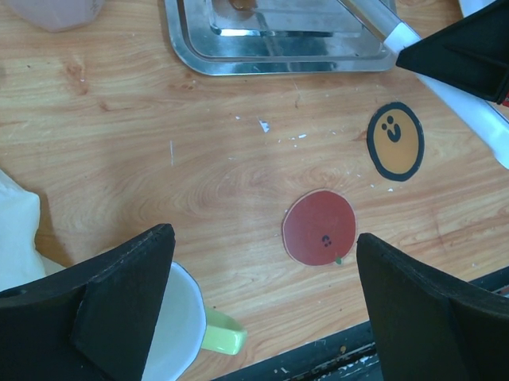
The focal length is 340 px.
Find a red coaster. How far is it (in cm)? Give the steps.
Pixel: (320, 227)
Edges: (318, 190), (318, 265)
Size in the image = 265 - 190 = 75 px
True size ≈ 7.9 cm
Distance = focal length · true size / size in the image = 340 · 7.9 / 75 = 35.8 cm
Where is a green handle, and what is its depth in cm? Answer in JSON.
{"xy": [223, 332], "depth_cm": 21.9}
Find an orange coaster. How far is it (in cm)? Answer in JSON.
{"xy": [395, 141], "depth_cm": 39.6}
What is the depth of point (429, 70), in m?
0.26
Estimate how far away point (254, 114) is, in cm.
33.5
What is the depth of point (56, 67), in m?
0.27
